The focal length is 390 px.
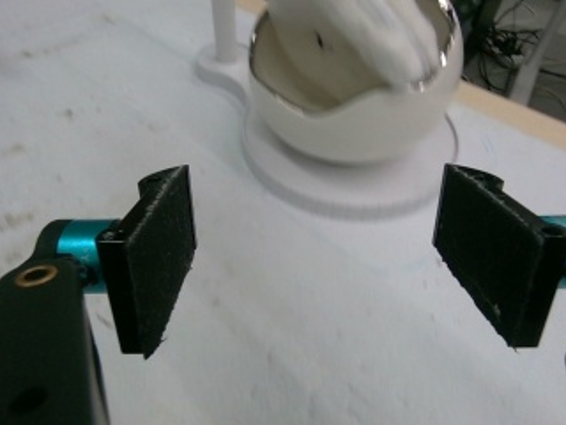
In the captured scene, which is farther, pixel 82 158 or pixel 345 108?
pixel 82 158

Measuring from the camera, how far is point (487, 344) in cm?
20.6

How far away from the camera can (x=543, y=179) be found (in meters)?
0.291

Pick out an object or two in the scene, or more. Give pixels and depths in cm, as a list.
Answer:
- bowl (351, 96): 21.6 cm

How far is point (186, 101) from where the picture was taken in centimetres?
33.8

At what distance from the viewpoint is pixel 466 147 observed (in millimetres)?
311

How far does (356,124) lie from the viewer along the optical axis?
21.4 cm

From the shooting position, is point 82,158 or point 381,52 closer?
point 381,52

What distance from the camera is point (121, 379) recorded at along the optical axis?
0.189 meters

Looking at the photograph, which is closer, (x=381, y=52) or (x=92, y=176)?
(x=381, y=52)

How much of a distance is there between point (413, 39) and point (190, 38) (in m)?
0.294

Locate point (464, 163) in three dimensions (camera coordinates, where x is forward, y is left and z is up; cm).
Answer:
(29.8, -14.1, 3.8)

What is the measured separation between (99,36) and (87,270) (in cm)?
41.9

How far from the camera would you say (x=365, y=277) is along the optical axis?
0.755 ft

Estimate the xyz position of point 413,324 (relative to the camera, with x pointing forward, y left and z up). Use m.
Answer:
(0.211, -0.072, -0.062)

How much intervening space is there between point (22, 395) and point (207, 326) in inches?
6.48

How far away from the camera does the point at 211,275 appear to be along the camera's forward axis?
22.8cm

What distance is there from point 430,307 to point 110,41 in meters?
0.401
